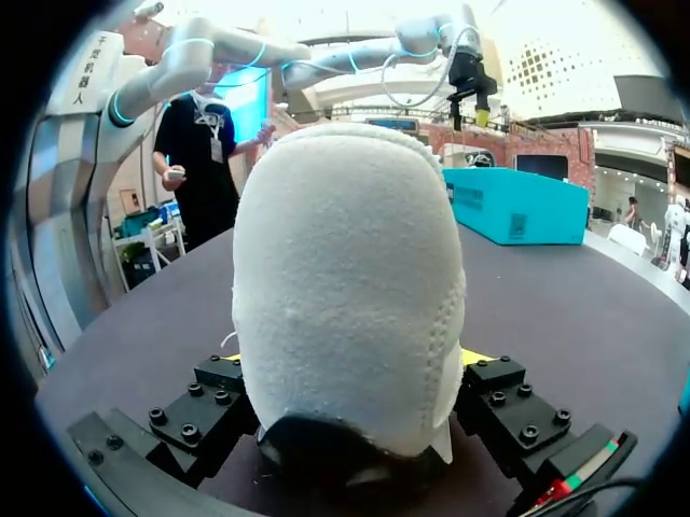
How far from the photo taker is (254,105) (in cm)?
108.4

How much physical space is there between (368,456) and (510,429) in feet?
0.130

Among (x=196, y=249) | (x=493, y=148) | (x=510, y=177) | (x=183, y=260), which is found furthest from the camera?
(x=493, y=148)

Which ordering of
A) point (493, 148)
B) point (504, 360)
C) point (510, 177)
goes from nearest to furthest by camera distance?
point (504, 360)
point (510, 177)
point (493, 148)

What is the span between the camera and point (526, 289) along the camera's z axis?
0.695 ft

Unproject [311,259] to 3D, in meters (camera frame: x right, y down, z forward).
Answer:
(-0.010, -0.001, 0.045)

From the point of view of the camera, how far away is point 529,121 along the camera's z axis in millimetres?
3924

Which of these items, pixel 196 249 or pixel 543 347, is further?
pixel 196 249

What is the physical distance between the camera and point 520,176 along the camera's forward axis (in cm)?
30.6

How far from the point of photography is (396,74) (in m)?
4.429

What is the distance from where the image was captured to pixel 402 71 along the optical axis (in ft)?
14.303

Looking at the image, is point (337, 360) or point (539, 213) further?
point (539, 213)

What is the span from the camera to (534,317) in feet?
0.538

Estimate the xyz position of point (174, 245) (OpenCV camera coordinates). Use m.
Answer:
(-1.666, -0.176, 1.513)

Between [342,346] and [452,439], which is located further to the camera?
[452,439]

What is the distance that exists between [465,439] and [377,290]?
4.04 inches

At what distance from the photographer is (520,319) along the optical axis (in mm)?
165

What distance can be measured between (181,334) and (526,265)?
0.435 metres

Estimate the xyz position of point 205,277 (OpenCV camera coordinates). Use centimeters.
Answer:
(-22.8, 1.8, 27.6)

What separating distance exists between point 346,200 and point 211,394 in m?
0.078

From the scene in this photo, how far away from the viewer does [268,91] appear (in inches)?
43.32

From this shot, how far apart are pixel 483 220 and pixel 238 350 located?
46.0 cm

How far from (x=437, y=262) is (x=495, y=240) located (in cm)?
40.3
